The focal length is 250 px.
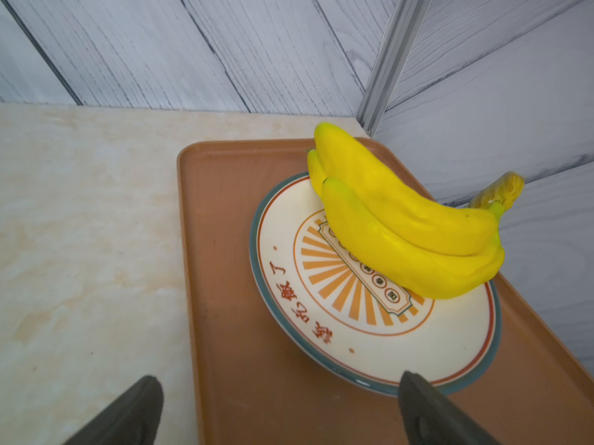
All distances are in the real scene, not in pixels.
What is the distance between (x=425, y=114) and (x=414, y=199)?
0.849 feet

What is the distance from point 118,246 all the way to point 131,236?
1.2 cm

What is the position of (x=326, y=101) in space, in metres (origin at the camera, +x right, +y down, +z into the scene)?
(0.046, -0.183, 0.416)

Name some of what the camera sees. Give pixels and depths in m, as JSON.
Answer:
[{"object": "brown tray", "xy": [240, 385], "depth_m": 0.139}, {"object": "patterned plate", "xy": [316, 331], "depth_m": 0.151}]

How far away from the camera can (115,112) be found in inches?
11.28

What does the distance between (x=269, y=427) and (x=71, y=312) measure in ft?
0.449

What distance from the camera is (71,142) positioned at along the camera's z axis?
241 millimetres

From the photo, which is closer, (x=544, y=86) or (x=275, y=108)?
(x=544, y=86)

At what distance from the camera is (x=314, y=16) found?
342mm

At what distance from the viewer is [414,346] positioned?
0.556ft

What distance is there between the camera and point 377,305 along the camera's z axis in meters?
0.187

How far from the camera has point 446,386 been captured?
0.146m

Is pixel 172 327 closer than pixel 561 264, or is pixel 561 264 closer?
pixel 172 327

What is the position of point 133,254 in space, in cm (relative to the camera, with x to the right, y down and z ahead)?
(-12.2, 2.3, 17.8)

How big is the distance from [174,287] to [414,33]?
0.433 meters

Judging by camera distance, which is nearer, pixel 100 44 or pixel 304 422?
pixel 304 422

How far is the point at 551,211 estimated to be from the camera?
0.860 feet

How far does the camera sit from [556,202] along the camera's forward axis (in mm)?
259
